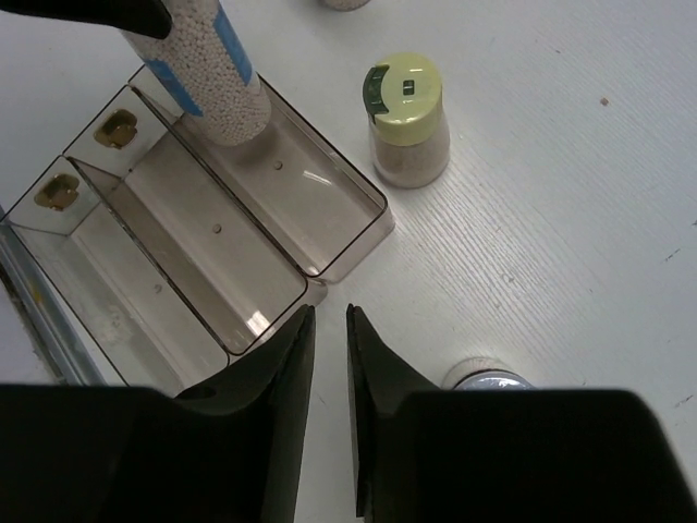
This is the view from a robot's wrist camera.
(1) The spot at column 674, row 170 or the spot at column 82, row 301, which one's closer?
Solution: The spot at column 674, row 170.
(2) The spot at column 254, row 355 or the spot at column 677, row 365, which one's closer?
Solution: The spot at column 254, row 355.
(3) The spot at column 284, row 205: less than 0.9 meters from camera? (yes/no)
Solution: Yes.
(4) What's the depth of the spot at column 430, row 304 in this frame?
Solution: Approximately 0.341 meters.
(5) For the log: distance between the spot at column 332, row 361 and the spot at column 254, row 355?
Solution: Approximately 0.259 meters.
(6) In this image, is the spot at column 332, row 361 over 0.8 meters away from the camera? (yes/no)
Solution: No.
